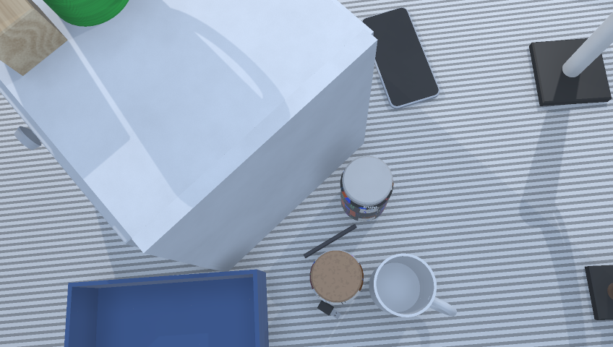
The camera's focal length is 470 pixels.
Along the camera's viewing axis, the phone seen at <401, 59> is 71.3 centimeters out.
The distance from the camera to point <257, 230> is 61.0 centimeters.
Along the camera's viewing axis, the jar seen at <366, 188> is 55.5 centimeters out.
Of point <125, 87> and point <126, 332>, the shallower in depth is point <125, 87>.
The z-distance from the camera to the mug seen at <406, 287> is 63.2 centimeters.
